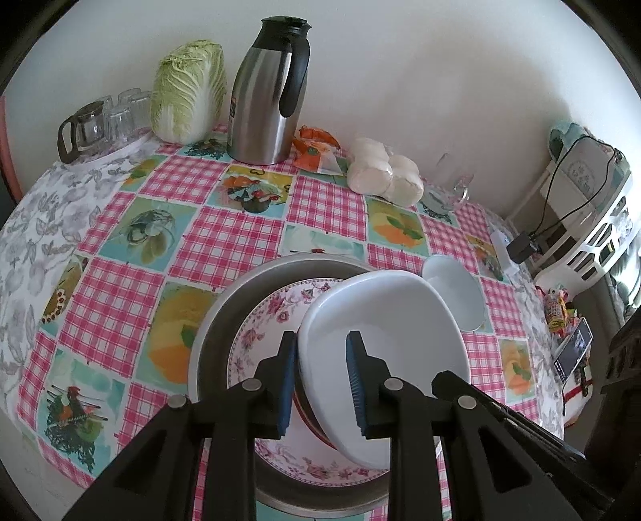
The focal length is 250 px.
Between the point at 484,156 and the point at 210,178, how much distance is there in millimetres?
683

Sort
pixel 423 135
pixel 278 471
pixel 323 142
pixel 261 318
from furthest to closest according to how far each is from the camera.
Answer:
pixel 423 135, pixel 323 142, pixel 261 318, pixel 278 471

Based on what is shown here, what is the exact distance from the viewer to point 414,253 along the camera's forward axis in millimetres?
376

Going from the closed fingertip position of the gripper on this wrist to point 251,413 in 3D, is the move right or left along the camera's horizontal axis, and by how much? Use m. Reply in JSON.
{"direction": "left", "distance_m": 0.022}

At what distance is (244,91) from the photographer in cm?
30.1

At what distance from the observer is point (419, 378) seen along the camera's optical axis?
14.8 cm

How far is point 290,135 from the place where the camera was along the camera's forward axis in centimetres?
39.3

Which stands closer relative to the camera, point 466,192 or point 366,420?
point 366,420

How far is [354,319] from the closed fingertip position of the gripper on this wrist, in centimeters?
3.6

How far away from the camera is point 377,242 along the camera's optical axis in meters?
0.367

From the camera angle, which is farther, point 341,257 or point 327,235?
point 327,235

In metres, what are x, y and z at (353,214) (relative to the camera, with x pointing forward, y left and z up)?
(0.385, -0.054, 0.099)

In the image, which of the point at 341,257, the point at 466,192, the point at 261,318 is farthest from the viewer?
the point at 466,192

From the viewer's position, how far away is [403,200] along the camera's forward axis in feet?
1.403

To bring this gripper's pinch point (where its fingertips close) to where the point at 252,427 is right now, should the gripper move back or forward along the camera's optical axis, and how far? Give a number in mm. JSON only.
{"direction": "back", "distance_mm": 65}

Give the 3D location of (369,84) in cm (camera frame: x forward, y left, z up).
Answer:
(41.9, -11.2, 42.7)

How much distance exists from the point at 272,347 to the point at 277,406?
0.134 m

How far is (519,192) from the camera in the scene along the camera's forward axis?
572 mm

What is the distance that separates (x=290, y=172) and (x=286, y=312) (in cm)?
29.4

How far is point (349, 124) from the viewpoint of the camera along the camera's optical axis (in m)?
0.505

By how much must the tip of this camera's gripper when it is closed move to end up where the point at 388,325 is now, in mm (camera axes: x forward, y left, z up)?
(33, -48, 0)

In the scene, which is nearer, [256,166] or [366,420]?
[366,420]

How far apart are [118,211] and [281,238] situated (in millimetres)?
258

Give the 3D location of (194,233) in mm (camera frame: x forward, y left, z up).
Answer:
(286, 161, 54)

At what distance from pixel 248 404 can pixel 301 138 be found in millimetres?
480

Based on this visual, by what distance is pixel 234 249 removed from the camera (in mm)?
290

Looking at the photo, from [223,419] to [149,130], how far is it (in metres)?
0.587
